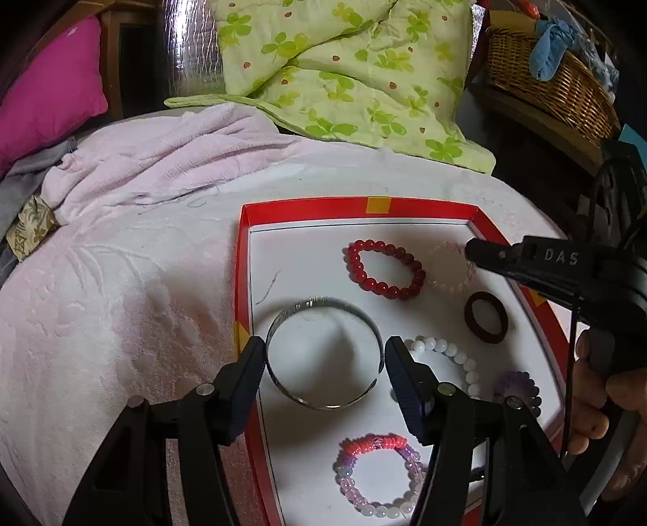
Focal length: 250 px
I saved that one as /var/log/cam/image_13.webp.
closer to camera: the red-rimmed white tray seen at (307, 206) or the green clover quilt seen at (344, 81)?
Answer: Comparing the red-rimmed white tray seen at (307, 206) and the green clover quilt seen at (344, 81), the smaller distance from the camera belongs to the red-rimmed white tray.
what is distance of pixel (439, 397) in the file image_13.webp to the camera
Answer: Looking through the camera, pixel (439, 397) in the file image_13.webp is about 6.9 centimetres away.
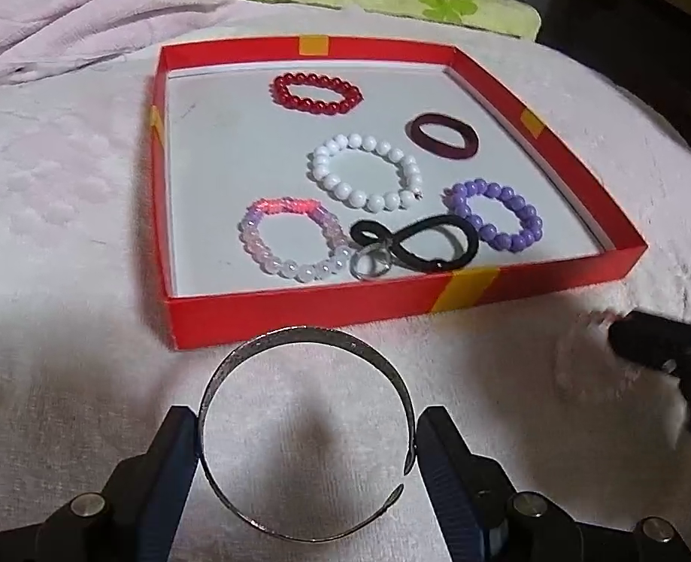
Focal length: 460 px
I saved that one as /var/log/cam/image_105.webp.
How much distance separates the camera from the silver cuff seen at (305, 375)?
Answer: Looking through the camera, the silver cuff seen at (305, 375) is about 18.0 centimetres away.
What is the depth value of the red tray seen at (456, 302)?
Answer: Measured from the camera, the red tray seen at (456, 302) is 20.6 centimetres away.
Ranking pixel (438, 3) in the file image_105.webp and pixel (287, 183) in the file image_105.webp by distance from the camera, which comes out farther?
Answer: Given pixel (438, 3) in the file image_105.webp and pixel (287, 183) in the file image_105.webp, the farther one from the lens is pixel (438, 3) in the file image_105.webp.
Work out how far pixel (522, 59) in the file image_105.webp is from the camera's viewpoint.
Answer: The camera sees pixel (522, 59) in the file image_105.webp at a depth of 54.9 centimetres.
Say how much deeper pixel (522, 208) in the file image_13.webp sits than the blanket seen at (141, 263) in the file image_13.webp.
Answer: From the viewpoint, pixel (522, 208) in the file image_13.webp is farther than the blanket seen at (141, 263) in the file image_13.webp by approximately 21.0 centimetres.
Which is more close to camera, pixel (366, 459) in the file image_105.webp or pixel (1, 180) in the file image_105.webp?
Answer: Measured from the camera, the closer of pixel (366, 459) in the file image_105.webp and pixel (1, 180) in the file image_105.webp is pixel (366, 459) in the file image_105.webp.
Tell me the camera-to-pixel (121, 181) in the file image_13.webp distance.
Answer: From where the picture was taken, pixel (121, 181) in the file image_13.webp is about 24.6 centimetres away.
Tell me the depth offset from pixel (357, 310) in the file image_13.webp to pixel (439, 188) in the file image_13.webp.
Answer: Measured from the camera, pixel (439, 188) in the file image_13.webp sits behind pixel (357, 310) in the file image_13.webp by 17.5 centimetres.
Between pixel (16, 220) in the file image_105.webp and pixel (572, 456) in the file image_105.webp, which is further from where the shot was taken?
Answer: Between pixel (572, 456) in the file image_105.webp and pixel (16, 220) in the file image_105.webp, the greater distance from the camera belongs to pixel (16, 220) in the file image_105.webp.
